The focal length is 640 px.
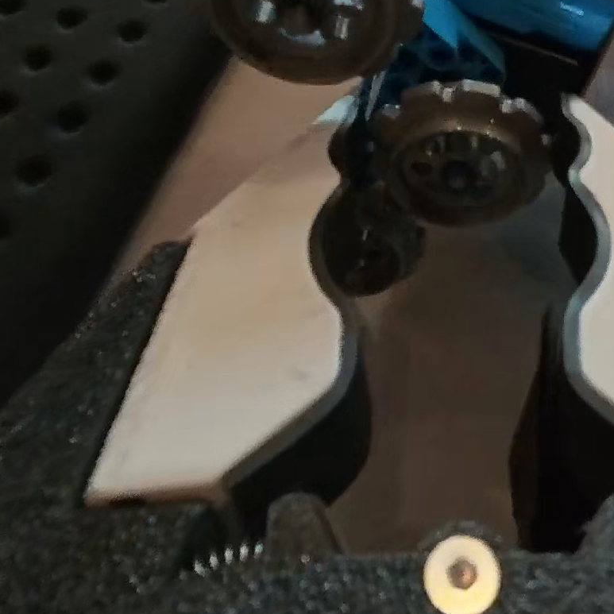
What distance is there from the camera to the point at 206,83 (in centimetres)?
25.1

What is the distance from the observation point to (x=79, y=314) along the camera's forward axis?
0.220 metres

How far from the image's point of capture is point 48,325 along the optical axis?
212mm

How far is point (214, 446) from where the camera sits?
74mm

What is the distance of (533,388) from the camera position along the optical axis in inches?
7.67
